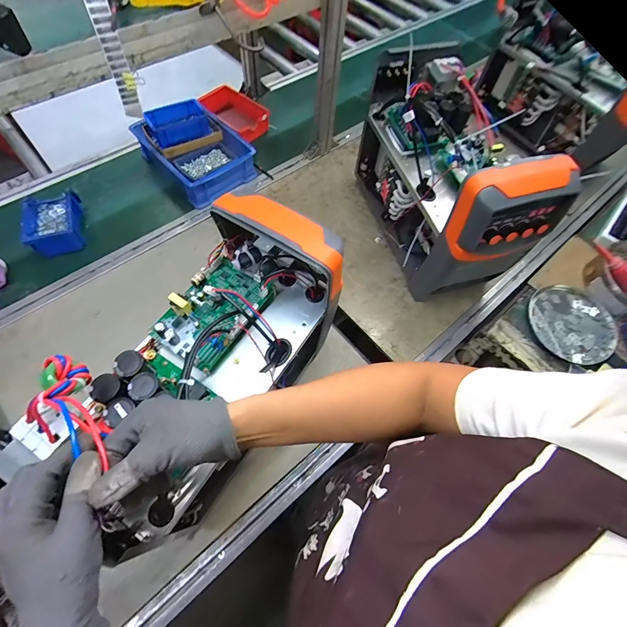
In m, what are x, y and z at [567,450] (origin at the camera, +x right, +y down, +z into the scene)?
(0.148, 0.080, 0.200)

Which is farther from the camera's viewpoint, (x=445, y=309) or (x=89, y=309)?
(x=445, y=309)

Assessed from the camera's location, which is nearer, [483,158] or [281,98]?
[483,158]

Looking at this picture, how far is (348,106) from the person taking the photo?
127.8cm

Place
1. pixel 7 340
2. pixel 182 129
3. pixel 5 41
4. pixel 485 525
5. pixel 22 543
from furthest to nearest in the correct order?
pixel 182 129 > pixel 7 340 > pixel 5 41 > pixel 22 543 > pixel 485 525

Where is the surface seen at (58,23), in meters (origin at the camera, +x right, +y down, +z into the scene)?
(-0.409, -0.465, 0.551)

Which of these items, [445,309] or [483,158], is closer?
[483,158]

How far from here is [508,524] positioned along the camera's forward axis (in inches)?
7.40

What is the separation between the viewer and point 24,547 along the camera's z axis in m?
0.244

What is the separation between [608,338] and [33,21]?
4.204 ft

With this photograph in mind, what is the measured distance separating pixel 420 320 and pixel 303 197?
451 mm

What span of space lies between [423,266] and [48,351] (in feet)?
2.753

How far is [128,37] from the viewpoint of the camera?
21.99 inches

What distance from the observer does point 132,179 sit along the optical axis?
0.949 metres

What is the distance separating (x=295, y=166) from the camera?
104.7 cm

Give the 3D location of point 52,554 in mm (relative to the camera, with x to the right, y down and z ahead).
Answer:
(-185, 171, 244)

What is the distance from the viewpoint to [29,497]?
257 millimetres

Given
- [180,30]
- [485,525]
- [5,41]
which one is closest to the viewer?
[485,525]

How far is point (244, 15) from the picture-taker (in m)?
0.631

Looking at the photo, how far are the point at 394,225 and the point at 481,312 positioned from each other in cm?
30.9

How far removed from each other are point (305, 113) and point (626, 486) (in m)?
1.263

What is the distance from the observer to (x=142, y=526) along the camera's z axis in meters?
0.402

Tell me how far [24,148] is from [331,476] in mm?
1231
